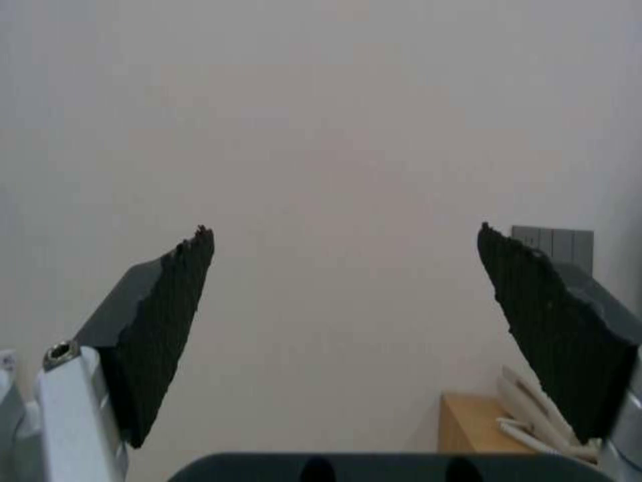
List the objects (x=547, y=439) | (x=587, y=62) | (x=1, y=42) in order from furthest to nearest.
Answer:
1. (x=1, y=42)
2. (x=587, y=62)
3. (x=547, y=439)

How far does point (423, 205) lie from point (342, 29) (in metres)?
0.37

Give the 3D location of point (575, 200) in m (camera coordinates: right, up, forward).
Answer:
(0.566, 0.070, 0.725)

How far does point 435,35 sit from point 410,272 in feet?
1.37

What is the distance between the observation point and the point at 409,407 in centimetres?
75.5

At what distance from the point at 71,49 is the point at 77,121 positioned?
143 mm

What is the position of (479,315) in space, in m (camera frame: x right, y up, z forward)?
(0.359, -0.126, 0.742)

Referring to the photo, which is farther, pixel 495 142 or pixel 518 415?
pixel 495 142

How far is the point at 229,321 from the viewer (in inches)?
31.44

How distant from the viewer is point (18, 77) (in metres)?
0.86

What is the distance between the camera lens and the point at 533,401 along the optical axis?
573mm

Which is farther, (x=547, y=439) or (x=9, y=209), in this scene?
(x=9, y=209)

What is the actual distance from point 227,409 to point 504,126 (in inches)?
32.50

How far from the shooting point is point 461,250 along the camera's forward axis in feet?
2.45

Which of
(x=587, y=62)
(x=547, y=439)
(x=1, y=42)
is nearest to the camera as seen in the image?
(x=547, y=439)

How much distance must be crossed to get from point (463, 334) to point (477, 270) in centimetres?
11.4

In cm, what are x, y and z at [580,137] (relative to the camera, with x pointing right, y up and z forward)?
(57.7, 17.6, 72.5)

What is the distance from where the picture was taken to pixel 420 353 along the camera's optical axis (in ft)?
2.47

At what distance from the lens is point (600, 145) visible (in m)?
0.72

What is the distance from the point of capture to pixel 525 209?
73.5 cm

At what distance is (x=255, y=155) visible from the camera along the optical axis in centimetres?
79.6

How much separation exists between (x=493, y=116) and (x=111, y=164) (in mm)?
942

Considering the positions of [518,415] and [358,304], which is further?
[358,304]
